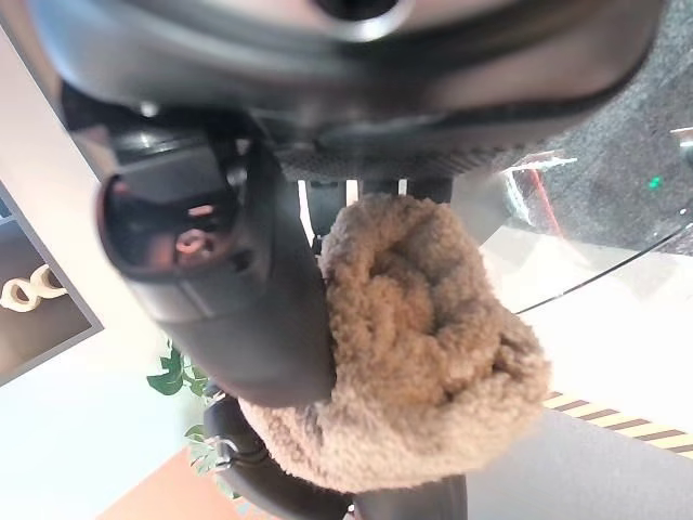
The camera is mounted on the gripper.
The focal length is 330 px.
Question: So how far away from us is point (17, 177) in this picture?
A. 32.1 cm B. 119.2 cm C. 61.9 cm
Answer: B

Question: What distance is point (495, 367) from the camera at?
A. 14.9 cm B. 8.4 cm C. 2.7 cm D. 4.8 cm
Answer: B

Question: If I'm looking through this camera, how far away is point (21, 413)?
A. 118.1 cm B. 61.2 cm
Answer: A

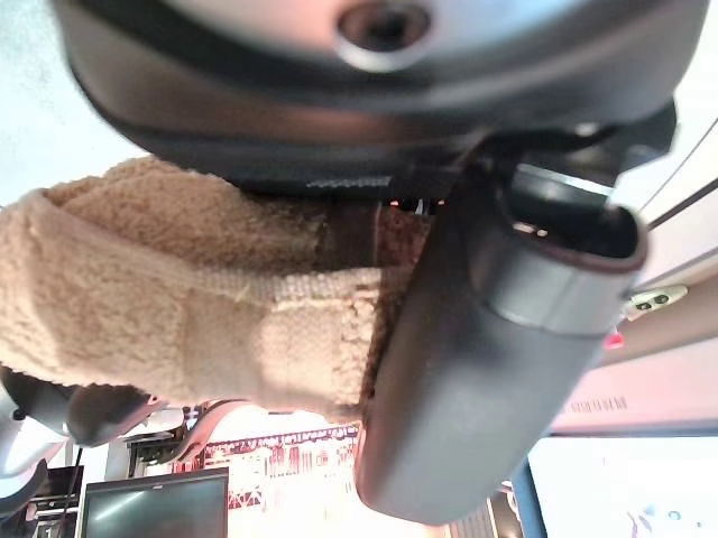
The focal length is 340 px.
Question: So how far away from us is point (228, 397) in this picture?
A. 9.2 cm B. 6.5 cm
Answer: A

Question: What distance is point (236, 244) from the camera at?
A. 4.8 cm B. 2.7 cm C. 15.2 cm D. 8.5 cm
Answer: D

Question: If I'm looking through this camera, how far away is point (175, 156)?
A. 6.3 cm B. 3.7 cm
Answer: A

